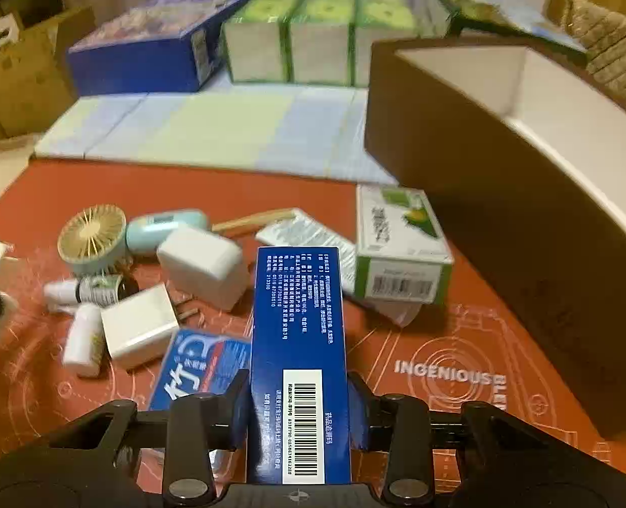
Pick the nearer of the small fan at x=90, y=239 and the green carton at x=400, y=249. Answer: the green carton
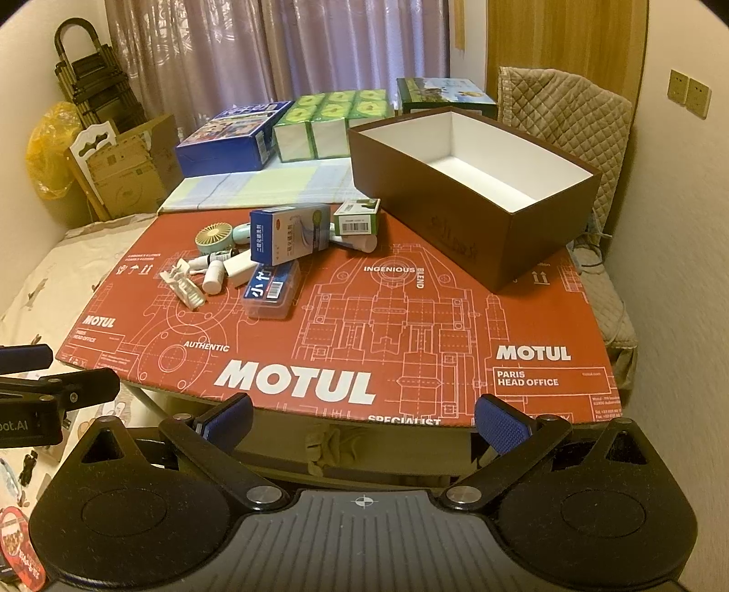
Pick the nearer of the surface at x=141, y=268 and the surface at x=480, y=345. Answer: the surface at x=480, y=345
